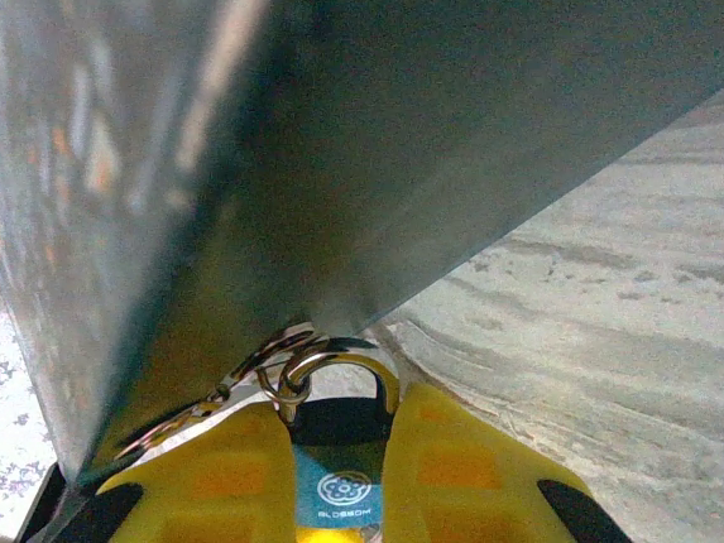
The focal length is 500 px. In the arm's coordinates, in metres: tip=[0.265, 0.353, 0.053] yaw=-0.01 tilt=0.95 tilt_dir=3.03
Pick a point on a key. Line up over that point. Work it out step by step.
Key: pixel (337, 486)
Where the gripper would land: (337, 427)
Gap right in the picture ~ 0.004 m
Gap up in the picture ~ -0.010 m
Picture right, in the arm's axes = (cos(yaw), sin(yaw)) = (cos(-0.01), sin(-0.01)) = (1.000, -0.010)
Picture up, in the arm's axes = (-sin(yaw), cos(yaw)) = (0.010, 1.000)
Move = gap right * picture right + gap up * picture up = 0.004 * (1.000, -0.010) + (-0.010) * (0.010, 1.000) = (0.004, -0.010) m
New position = tip + move = (0.265, 0.353) + (0.004, -0.010) = (0.269, 0.343) m
Distance to move = sqrt(0.004**2 + (-0.010)**2) = 0.011 m
Lined up before moving (within 0.02 m)? 0.011 < 0.02, so yes
